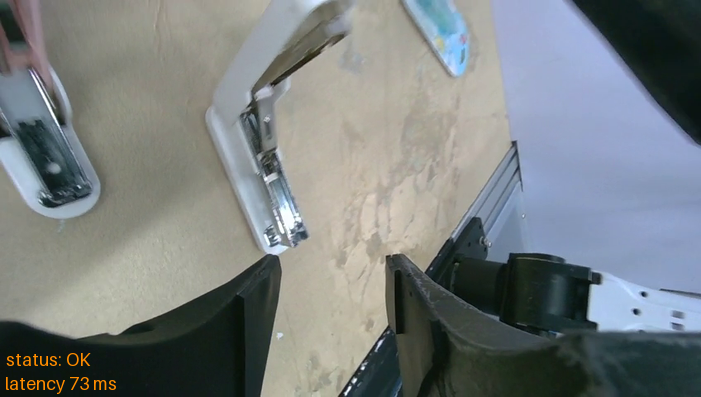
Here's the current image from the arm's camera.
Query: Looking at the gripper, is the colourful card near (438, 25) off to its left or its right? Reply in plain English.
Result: To line up with the colourful card near (438, 25), the gripper must shift right.
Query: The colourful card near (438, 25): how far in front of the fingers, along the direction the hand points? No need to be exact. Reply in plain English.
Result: Measured along the approach axis, the fingertips are short of the colourful card near (438, 25) by 338 mm.
